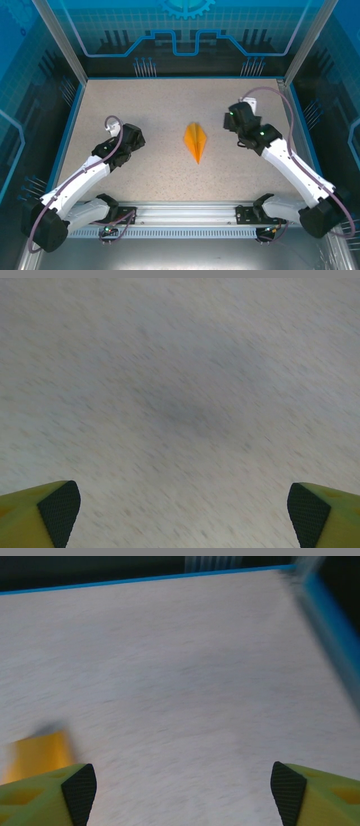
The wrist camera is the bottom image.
The plane at (39, 753) is positioned to the gripper's left.
The gripper's remaining advance to be level with the plane at (39, 753) is 16.4 cm.
